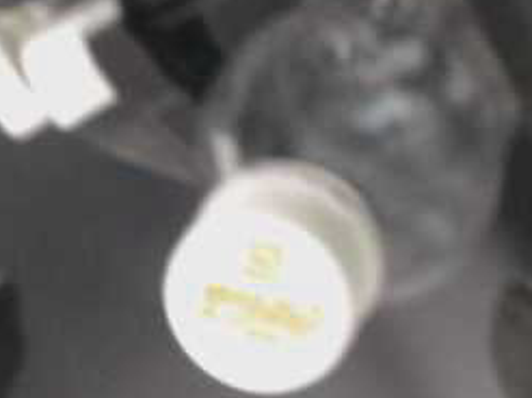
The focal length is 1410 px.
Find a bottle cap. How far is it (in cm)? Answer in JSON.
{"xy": [269, 280], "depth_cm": 21.5}
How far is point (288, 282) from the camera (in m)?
0.214
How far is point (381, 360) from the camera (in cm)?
41.4
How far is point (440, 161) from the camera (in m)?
0.275
